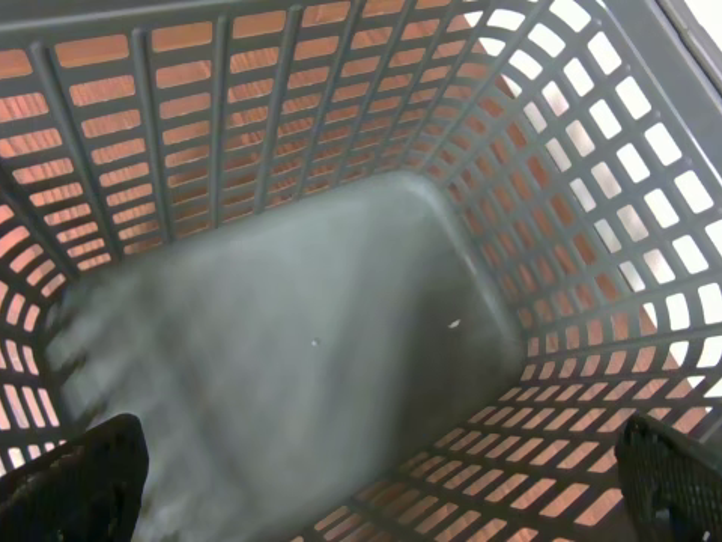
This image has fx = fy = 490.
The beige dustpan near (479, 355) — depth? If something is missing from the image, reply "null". null
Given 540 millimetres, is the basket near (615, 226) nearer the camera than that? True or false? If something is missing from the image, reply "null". True.
